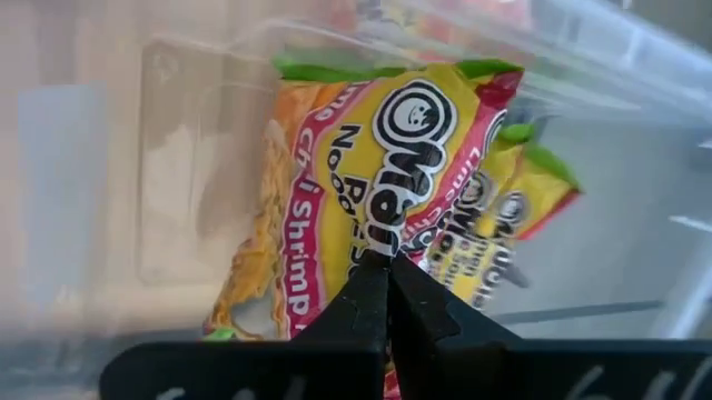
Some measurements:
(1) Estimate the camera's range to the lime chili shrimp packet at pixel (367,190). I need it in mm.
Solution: The camera is 105 millimeters from the lime chili shrimp packet at pixel (367,190).
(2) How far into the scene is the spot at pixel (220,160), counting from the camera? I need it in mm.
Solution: The spot at pixel (220,160) sits about 203 millimeters away.
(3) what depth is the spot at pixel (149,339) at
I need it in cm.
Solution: The camera is 22 centimeters from the spot at pixel (149,339).
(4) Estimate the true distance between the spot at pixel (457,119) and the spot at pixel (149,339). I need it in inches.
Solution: approx 9 inches
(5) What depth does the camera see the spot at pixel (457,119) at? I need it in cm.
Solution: Estimated at 11 centimeters.
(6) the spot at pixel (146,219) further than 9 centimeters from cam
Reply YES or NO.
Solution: YES.
